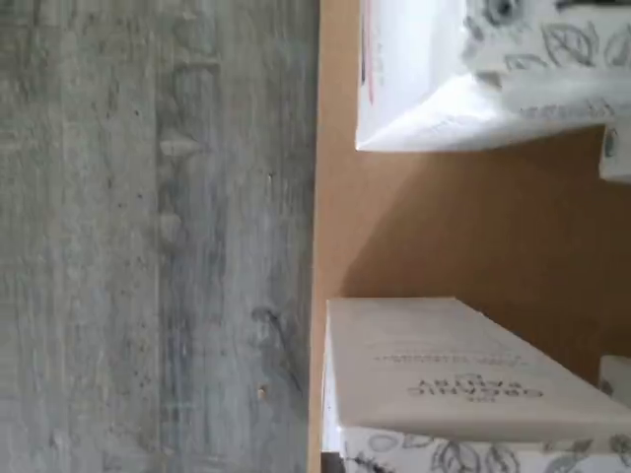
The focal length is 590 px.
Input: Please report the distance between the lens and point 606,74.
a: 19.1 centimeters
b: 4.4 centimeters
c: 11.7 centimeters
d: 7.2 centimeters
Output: c
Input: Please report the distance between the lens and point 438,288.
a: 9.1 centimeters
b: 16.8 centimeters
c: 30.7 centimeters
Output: c
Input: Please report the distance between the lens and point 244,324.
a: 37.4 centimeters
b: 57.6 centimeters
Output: a
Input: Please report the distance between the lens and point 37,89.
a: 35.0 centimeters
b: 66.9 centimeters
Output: a
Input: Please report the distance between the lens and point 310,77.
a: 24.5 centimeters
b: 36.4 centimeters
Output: b
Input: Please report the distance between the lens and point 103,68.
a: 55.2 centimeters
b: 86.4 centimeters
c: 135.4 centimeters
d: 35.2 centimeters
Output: d
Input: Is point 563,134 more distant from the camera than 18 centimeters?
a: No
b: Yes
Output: b
